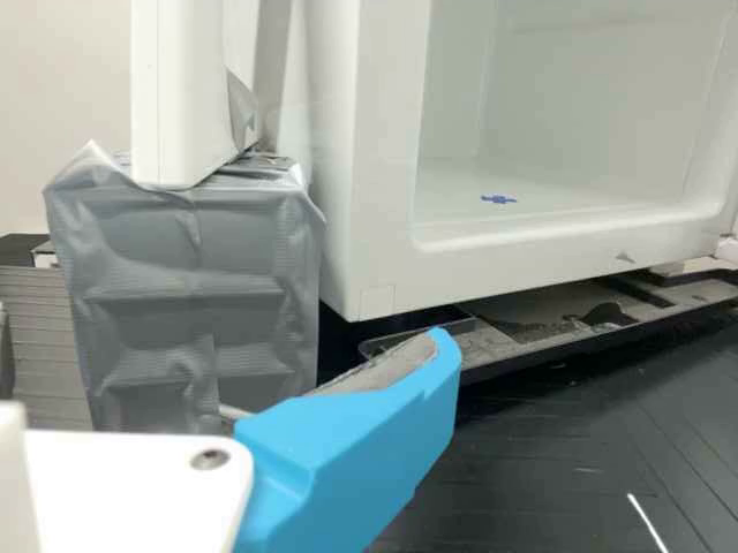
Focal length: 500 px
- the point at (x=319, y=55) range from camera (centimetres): 22.4
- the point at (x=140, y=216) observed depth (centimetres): 17.5
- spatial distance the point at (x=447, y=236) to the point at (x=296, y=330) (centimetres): 10.1
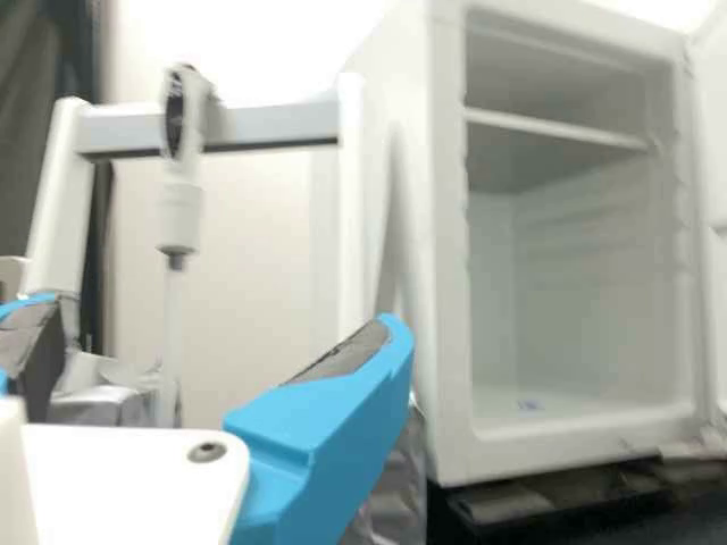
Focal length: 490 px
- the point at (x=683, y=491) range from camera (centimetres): 43.6
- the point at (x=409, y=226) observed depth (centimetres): 42.4
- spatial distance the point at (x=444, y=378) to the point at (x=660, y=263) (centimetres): 28.0
